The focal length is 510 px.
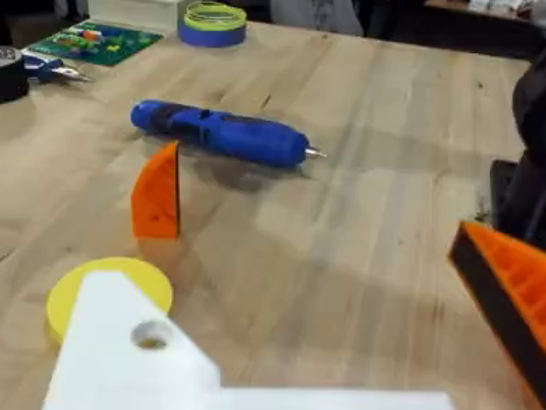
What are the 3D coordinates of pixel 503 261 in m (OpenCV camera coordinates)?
(0.079, 0.020, 0.186)

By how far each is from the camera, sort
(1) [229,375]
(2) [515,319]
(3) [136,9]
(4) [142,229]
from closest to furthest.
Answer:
(2) [515,319] < (1) [229,375] < (4) [142,229] < (3) [136,9]

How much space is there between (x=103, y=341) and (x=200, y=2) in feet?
3.056

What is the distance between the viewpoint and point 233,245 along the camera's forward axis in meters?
0.443

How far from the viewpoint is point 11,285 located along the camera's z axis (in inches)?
14.90

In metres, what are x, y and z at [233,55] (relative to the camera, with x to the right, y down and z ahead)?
(-0.065, -0.243, 0.833)

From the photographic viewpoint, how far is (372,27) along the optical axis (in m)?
1.976

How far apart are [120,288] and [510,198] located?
16.21 inches

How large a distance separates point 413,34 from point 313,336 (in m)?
1.809

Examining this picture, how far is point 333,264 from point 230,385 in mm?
146

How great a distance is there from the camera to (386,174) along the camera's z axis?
0.559 metres

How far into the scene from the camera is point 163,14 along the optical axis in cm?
90.3

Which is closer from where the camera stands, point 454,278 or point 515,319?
point 515,319

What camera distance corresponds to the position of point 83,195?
48.3 cm

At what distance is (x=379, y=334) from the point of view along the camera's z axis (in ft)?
1.237

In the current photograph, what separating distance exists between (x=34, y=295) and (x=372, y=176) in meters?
0.354

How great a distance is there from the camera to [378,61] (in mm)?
852

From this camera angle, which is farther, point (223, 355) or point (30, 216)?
point (30, 216)

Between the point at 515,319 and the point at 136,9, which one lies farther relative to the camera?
the point at 136,9

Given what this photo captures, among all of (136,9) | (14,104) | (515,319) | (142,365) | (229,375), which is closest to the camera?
(142,365)

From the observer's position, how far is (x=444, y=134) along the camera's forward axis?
65.1 cm

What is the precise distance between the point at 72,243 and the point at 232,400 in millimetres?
367

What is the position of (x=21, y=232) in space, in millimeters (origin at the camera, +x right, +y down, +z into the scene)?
(-222, 24, 431)
